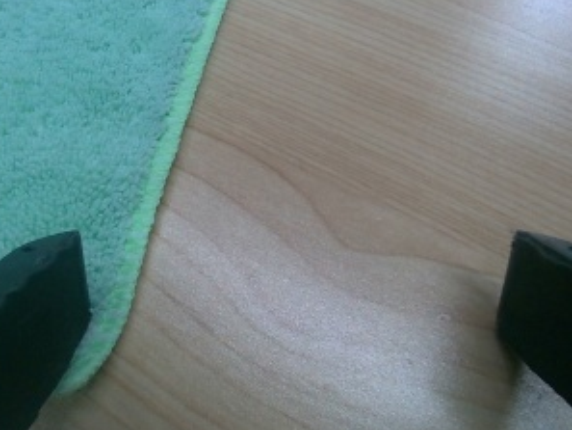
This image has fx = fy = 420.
Give me the depth of point 91,278. Measure in centimeters. Just the number.
9.7
How far from the camera would you say point 191,299 is? Measure in centimeters. Just the number.
9.7
Is point 517,188 nearer than 20 cm to the camera or not?
yes
Tell me the distance from the camera to point 97,265. Measure in centimeters. Just the number.
9.9
Find the distance between point 341,178 and point 91,278. Measure in centimeters. Just the number.
6.9
